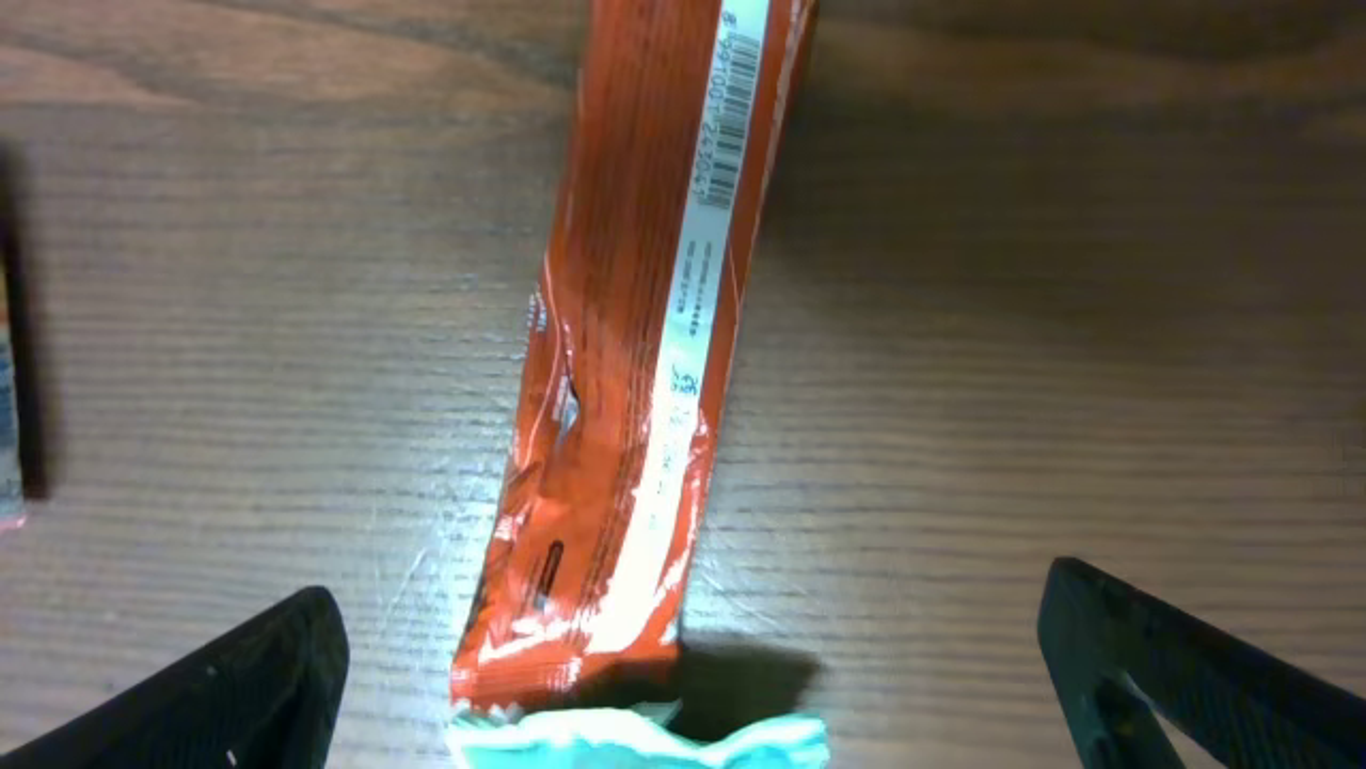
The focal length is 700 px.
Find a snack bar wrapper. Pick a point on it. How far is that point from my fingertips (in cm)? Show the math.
Where the fingertips would meet: pixel (675, 636), depth ~ 9.5 cm
Snack bar wrapper: pixel (690, 63), depth ~ 14.3 cm
Ahead = object depth - fingertip depth = 14.3 - 9.5 = 4.8 cm
Right of the fingertips ~ 0.3 cm
Down from the fingertips ~ -10.1 cm
Distance = sqrt(ahead**2 + right**2 + down**2) = sqrt(4.8**2 + 0.3**2 + (-10.1)**2) = 11.2 cm
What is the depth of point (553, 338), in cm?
15.4
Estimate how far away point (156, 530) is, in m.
0.169
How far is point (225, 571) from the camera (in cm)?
17.0
